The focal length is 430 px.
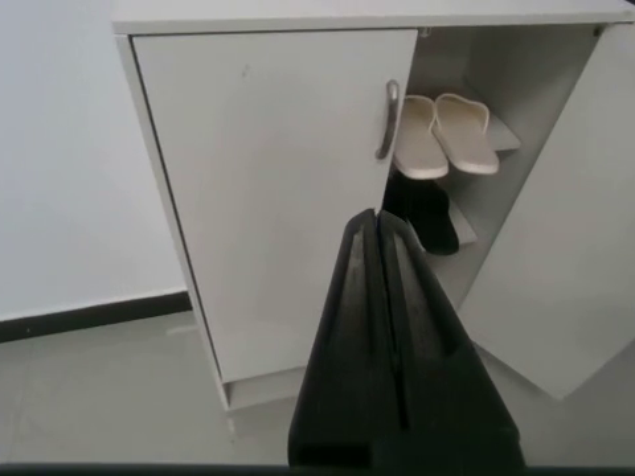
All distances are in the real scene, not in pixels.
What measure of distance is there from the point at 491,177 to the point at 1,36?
796 mm

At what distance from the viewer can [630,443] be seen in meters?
0.984

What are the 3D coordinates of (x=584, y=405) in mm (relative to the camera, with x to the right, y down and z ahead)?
(674, 423, 1038)

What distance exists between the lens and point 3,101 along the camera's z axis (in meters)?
0.686

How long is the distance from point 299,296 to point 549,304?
438 mm

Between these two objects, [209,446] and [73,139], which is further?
[209,446]

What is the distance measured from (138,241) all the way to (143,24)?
0.658 meters

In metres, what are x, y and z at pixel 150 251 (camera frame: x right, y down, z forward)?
(-0.369, 0.031, 0.971)

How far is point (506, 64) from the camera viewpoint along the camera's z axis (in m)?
0.699

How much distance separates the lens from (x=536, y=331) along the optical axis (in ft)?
2.568

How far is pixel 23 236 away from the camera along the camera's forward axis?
87.0 centimetres

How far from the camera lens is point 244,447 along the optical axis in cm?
93.5

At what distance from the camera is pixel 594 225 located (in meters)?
0.613

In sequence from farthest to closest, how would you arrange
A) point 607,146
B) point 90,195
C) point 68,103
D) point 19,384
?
point 19,384, point 90,195, point 68,103, point 607,146

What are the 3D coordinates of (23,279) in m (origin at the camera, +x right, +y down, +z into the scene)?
(-0.630, 0.090, 0.950)

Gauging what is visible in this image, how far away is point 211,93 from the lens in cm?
41.6

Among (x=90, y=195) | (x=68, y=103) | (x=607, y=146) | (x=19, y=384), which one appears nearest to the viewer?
(x=607, y=146)

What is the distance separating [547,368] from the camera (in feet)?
2.646

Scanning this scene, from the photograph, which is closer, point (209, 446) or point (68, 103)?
point (68, 103)

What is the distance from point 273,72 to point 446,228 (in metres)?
0.536

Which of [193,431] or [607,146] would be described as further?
[193,431]

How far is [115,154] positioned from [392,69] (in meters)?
0.555

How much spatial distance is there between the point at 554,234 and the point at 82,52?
2.553ft
